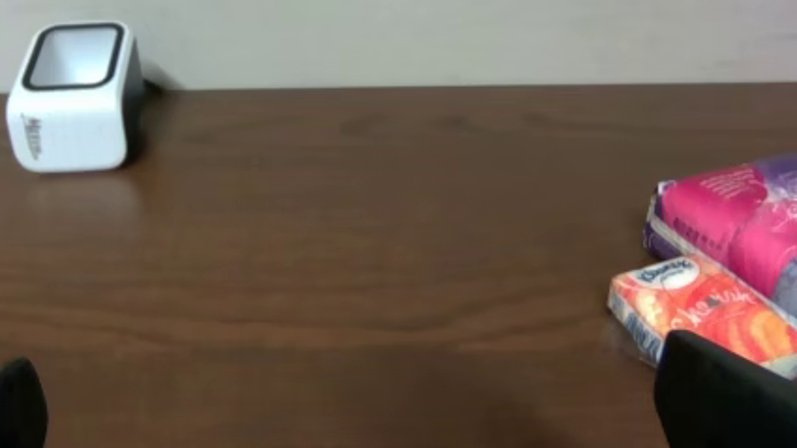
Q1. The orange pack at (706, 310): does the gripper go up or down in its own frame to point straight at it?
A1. down

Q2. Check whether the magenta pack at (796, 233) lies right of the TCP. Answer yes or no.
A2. yes

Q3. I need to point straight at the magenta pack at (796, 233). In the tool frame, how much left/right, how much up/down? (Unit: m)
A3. 0.232m to the right, 0.081m down

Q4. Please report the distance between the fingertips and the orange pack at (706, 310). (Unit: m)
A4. 0.279m

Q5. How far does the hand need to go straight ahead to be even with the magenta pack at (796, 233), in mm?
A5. 196mm

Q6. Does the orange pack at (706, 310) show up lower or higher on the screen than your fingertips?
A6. higher

